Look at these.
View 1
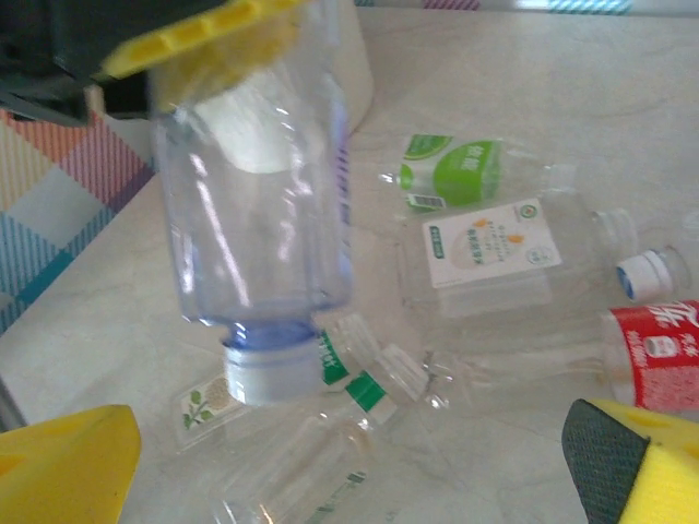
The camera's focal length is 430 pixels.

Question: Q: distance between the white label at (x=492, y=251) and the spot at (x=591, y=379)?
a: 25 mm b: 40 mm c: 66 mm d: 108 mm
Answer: d: 108 mm

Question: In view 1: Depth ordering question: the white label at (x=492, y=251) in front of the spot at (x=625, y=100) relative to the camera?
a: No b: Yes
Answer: b: Yes

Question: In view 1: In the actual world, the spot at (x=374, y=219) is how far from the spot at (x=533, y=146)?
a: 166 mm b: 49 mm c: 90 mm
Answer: a: 166 mm

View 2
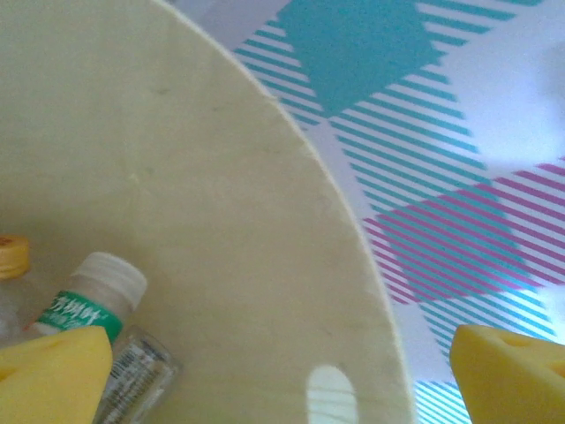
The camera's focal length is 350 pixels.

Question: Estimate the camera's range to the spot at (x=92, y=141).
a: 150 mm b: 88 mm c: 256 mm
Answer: a: 150 mm

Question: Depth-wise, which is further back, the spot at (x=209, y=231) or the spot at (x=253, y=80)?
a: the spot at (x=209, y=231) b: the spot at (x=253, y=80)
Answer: a: the spot at (x=209, y=231)

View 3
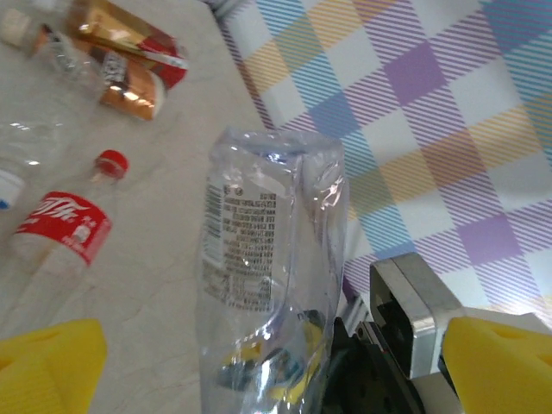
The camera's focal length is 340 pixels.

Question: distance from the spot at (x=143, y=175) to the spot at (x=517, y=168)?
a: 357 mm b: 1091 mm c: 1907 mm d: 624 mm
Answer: d: 624 mm

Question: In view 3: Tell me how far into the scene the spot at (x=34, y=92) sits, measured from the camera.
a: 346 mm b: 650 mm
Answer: a: 346 mm

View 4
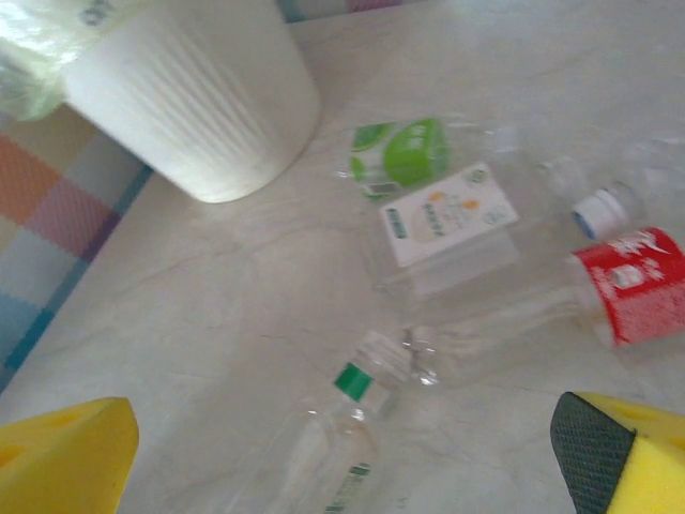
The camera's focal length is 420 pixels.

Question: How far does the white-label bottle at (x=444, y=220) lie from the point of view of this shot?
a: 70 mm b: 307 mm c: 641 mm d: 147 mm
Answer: b: 307 mm

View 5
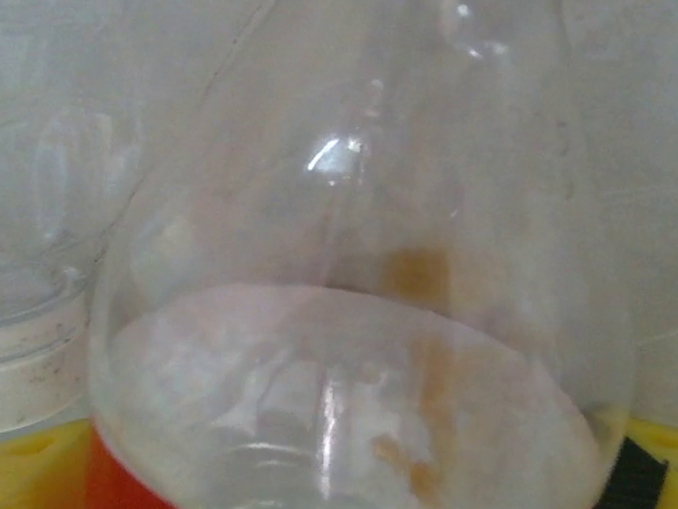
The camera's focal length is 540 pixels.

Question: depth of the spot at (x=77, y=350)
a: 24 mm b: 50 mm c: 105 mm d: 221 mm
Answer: c: 105 mm

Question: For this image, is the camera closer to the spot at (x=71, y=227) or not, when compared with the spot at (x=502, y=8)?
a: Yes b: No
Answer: b: No

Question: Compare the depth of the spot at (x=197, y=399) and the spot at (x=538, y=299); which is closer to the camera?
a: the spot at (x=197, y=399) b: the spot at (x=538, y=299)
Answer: a: the spot at (x=197, y=399)

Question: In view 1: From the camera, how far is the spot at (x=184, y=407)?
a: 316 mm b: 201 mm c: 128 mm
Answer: a: 316 mm

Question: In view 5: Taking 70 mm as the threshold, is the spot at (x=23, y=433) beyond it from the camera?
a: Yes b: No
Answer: a: Yes

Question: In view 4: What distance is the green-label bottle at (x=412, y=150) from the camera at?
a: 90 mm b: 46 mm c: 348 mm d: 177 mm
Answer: c: 348 mm

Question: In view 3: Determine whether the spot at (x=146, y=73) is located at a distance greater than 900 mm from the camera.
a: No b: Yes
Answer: a: No

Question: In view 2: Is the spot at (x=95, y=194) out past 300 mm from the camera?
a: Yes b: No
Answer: b: No

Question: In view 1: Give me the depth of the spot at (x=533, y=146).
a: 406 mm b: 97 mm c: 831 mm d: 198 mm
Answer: a: 406 mm

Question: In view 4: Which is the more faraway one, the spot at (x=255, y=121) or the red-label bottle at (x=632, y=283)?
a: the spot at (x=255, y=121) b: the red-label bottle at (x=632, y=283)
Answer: a: the spot at (x=255, y=121)

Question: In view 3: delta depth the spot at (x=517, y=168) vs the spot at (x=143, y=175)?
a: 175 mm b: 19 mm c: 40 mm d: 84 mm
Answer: a: 175 mm

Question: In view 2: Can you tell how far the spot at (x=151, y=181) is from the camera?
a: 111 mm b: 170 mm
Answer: b: 170 mm

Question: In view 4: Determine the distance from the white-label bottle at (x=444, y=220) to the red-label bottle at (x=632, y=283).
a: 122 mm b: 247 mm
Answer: a: 122 mm

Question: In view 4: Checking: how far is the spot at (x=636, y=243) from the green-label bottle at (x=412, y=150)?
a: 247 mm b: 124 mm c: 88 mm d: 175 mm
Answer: d: 175 mm

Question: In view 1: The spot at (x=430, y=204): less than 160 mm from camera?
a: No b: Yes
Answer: a: No

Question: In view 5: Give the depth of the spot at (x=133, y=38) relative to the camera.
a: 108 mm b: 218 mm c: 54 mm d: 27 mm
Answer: a: 108 mm

